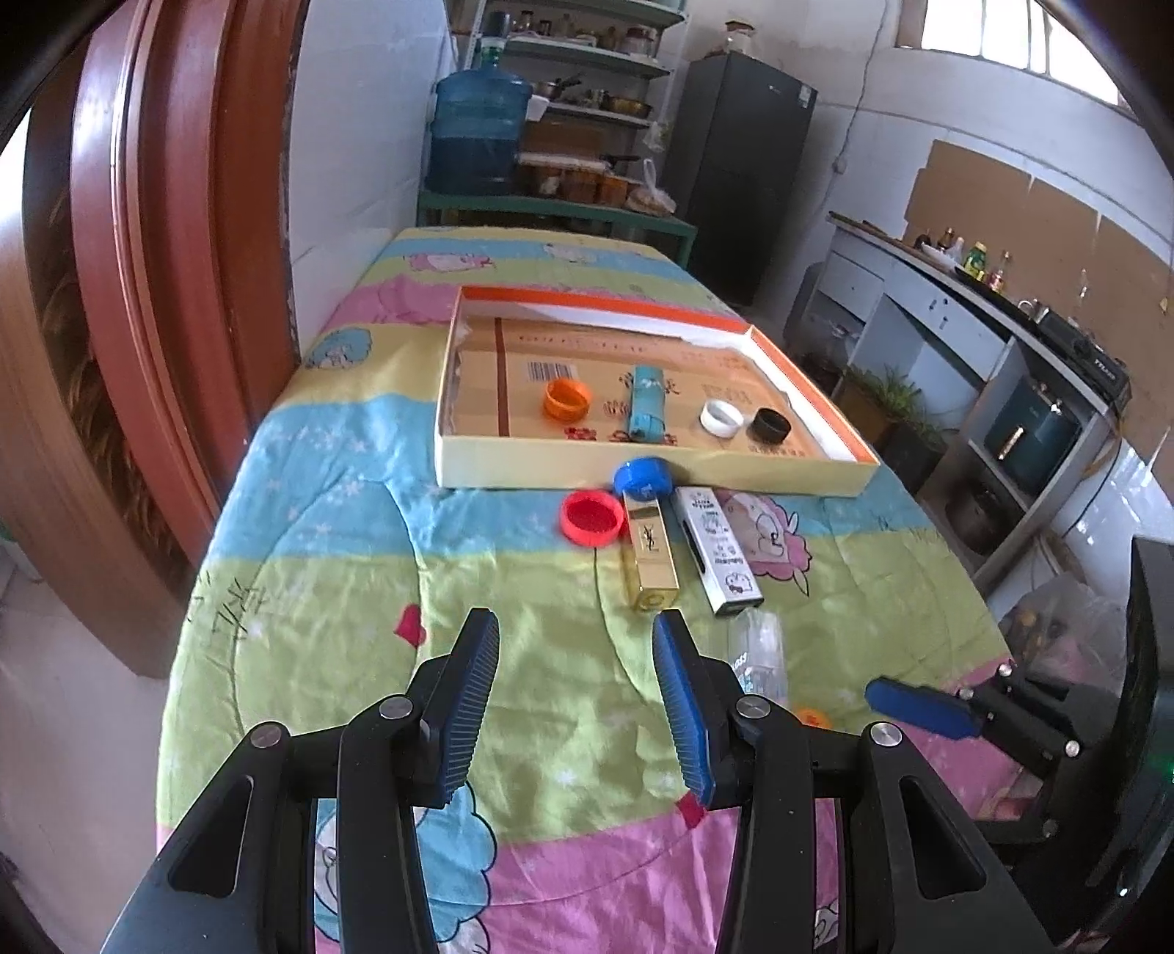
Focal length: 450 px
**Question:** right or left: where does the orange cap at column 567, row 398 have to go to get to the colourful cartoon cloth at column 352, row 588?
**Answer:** left

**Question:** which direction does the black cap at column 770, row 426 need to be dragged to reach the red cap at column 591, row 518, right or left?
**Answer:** left

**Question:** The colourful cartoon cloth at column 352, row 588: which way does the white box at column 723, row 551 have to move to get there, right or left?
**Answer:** left

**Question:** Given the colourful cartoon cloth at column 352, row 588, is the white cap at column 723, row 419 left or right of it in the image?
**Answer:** right

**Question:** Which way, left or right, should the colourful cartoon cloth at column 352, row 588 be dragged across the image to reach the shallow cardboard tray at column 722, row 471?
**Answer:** right

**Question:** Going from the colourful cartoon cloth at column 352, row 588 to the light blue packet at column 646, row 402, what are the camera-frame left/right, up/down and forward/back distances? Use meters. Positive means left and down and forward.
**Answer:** [-0.142, -0.104, +0.120]

